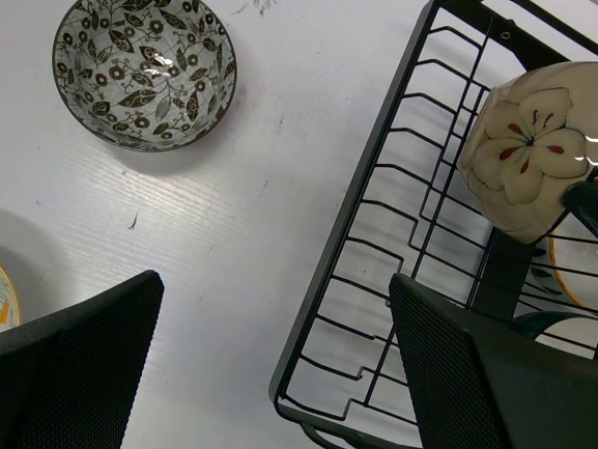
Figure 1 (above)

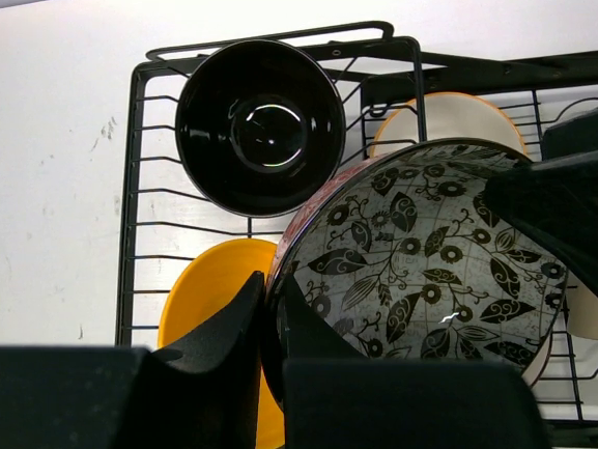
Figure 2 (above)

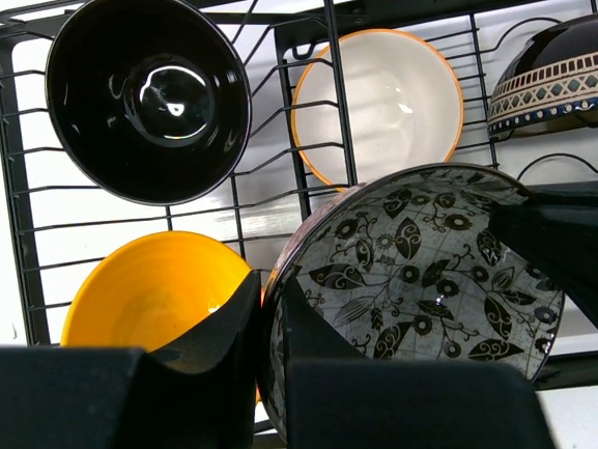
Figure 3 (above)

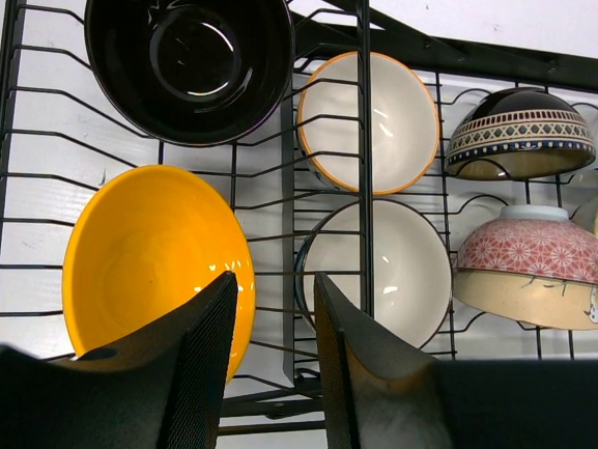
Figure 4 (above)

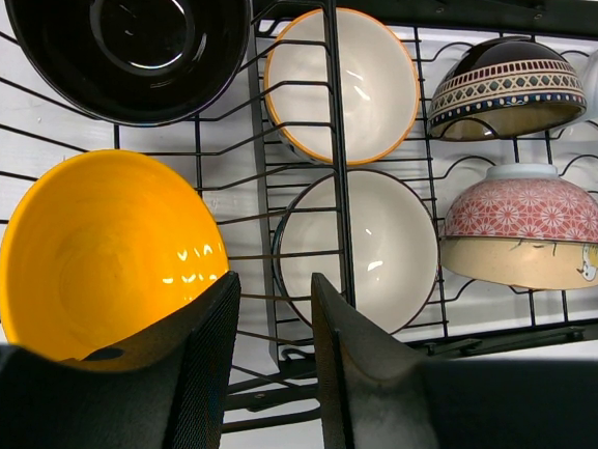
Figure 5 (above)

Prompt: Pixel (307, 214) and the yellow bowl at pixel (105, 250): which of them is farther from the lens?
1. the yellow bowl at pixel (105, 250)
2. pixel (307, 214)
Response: 2

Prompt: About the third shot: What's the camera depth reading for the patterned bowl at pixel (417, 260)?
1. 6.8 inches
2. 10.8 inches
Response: 1

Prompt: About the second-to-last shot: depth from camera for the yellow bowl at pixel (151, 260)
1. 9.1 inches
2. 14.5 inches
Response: 1

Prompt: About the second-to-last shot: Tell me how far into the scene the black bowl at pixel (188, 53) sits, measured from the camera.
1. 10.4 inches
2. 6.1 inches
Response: 1

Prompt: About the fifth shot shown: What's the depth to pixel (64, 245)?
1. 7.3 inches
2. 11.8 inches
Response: 1

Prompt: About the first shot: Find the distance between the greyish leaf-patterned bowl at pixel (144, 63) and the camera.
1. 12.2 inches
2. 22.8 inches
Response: 1

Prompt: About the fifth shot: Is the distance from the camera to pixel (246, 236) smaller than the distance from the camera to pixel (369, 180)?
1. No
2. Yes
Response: 1

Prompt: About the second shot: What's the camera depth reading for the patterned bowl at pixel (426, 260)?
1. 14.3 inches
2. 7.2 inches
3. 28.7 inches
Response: 2

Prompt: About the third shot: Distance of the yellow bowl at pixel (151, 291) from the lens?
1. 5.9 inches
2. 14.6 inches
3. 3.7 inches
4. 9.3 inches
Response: 4

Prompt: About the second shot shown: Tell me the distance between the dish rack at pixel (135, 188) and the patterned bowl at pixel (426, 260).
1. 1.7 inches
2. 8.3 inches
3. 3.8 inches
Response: 2

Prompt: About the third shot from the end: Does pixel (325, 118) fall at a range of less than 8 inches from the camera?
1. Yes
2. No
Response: 2

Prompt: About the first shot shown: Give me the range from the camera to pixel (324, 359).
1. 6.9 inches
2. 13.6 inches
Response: 2

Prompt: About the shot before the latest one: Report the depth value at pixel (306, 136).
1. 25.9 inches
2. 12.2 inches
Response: 2

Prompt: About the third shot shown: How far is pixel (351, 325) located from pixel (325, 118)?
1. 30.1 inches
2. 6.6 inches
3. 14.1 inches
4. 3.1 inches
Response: 2

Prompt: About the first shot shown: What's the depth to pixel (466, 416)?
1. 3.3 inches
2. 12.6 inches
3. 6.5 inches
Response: 1

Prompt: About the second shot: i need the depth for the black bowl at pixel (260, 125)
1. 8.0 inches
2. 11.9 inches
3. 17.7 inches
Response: 2

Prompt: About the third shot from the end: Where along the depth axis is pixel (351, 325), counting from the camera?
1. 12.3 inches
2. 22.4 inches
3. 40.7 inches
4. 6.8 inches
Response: 4

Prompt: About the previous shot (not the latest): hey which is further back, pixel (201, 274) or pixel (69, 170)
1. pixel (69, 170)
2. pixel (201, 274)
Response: 1

